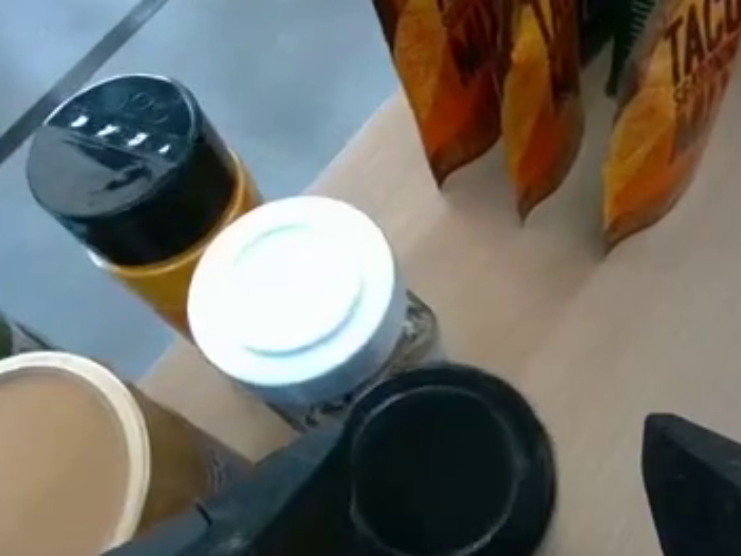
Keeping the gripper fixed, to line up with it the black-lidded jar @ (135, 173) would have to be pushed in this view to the right.
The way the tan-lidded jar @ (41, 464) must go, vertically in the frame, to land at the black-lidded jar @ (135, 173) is up.
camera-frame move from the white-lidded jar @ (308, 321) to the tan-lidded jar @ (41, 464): 5.0 cm to the left, 2.7 cm down and 0.7 cm back
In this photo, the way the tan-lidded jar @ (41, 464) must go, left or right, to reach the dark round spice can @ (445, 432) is right.
